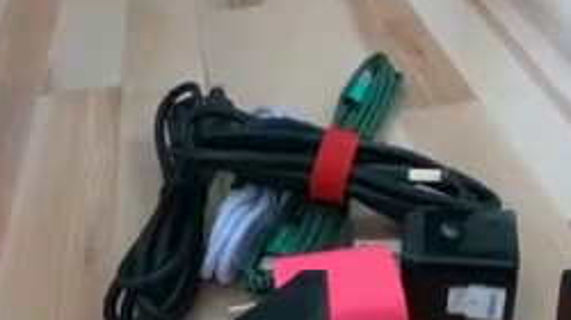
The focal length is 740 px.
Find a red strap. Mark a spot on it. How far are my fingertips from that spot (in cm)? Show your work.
Where the fingertips would meet: at (451, 308), depth ~ 11.0 cm
Red strap: at (330, 168), depth ~ 27.7 cm
Forward = object depth - fingertip depth = 27.7 - 11.0 = 16.7 cm
Right of the fingertips ~ -3.0 cm
Down from the fingertips ~ -2.3 cm
Total distance = sqrt(forward**2 + right**2 + down**2) = sqrt(16.7**2 + (-3.0)**2 + (-2.3)**2) = 17.1 cm
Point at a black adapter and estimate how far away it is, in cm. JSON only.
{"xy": [462, 266], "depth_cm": 24.1}
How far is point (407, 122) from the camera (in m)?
0.361
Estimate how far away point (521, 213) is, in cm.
30.4
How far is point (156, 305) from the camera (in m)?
0.252
